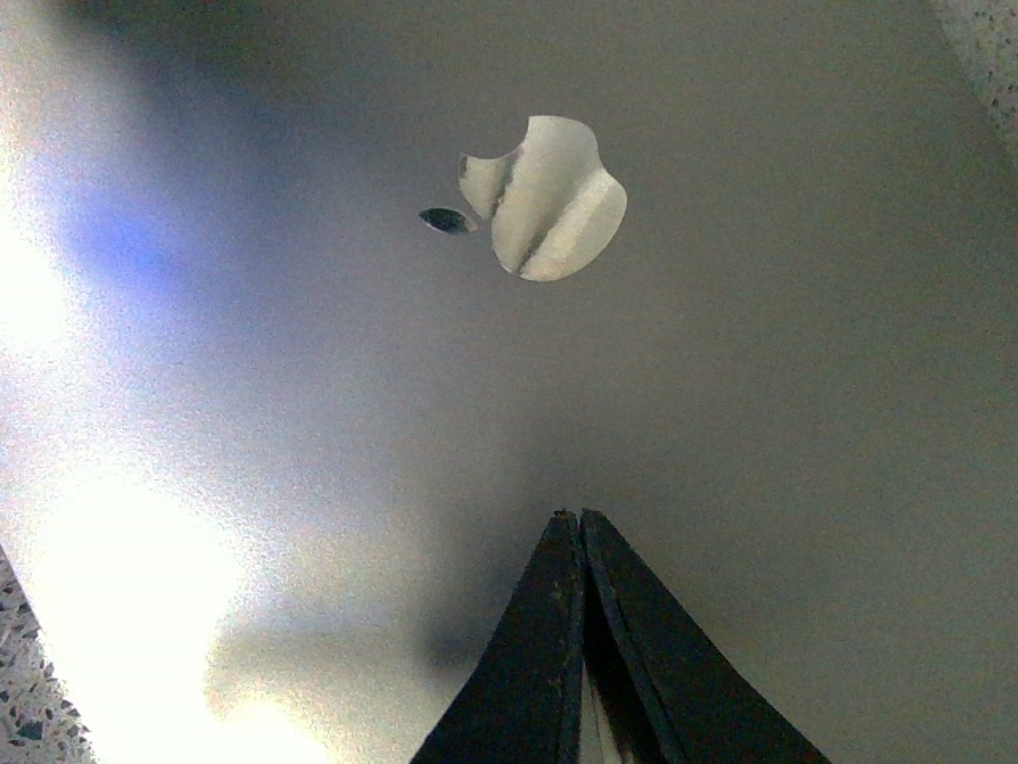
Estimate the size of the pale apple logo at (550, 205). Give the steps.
Physical span ~ 2.6 cm
Edge pixels: (518, 146), (584, 266)
Apparent span = sqrt((584 - 518)**2 + (266 - 146)**2) = 137 px
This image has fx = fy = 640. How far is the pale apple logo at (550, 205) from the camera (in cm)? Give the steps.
Depth = focal length * physical span / apparent span = 640 * 2.6 / 137 = 12.1 cm
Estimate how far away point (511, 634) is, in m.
0.070
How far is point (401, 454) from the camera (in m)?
0.102
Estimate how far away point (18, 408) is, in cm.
9.2
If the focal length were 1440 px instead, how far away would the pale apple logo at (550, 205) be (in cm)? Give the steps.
Depth = focal length * physical span / apparent span = 1440 * 2.6 / 137 = 27.3 cm
